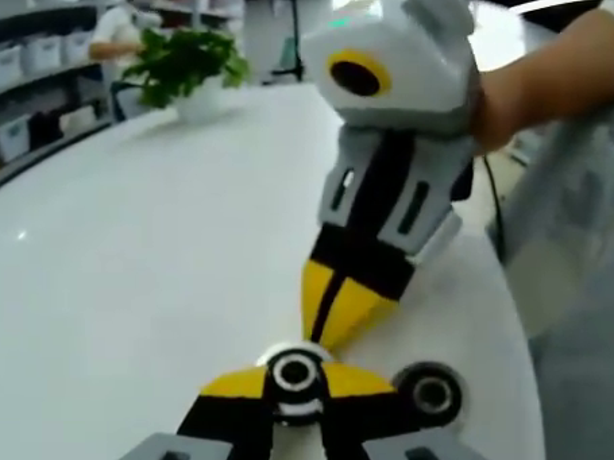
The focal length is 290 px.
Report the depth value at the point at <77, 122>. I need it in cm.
Around 167.2 cm.
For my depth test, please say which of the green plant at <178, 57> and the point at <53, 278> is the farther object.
Farther: the green plant at <178, 57>
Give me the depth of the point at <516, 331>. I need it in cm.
Around 14.9 cm.
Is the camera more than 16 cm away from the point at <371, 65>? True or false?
False
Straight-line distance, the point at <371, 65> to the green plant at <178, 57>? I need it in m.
Looks like 0.682 m.
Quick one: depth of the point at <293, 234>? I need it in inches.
About 9.9 in.
